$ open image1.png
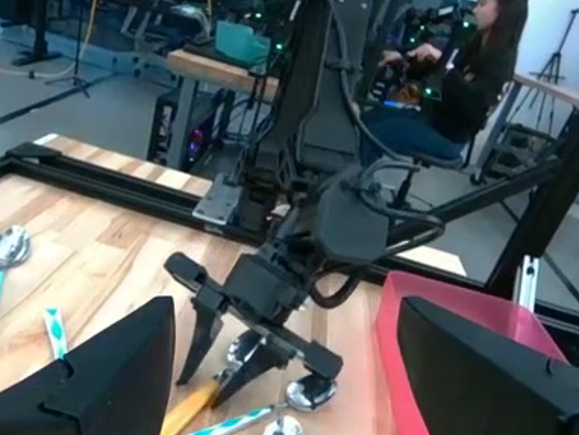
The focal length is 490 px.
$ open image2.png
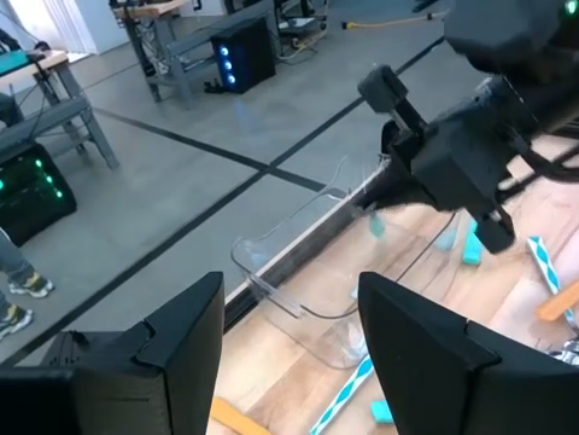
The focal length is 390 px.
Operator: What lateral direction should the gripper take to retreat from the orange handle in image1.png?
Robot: Right.
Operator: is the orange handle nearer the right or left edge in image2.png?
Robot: Right.
